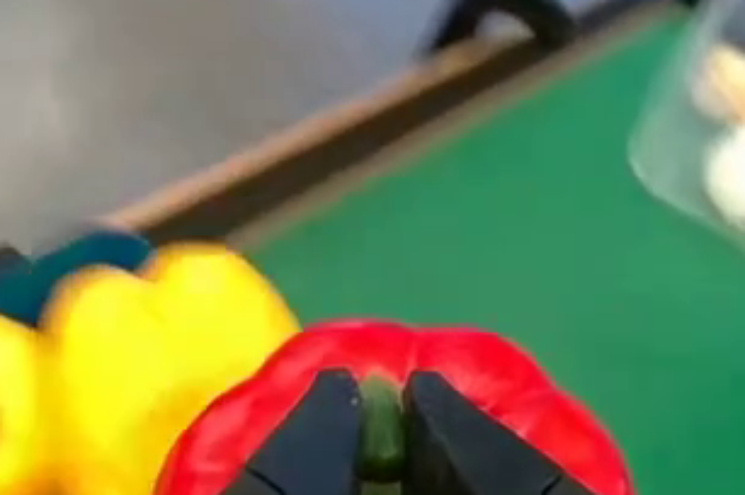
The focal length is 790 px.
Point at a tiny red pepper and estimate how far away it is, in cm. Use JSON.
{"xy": [505, 382], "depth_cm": 12.0}
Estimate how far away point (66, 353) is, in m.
0.213
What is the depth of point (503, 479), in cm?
7.2
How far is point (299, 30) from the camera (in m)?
1.645
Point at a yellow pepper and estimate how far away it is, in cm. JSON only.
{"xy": [166, 333], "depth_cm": 20.5}
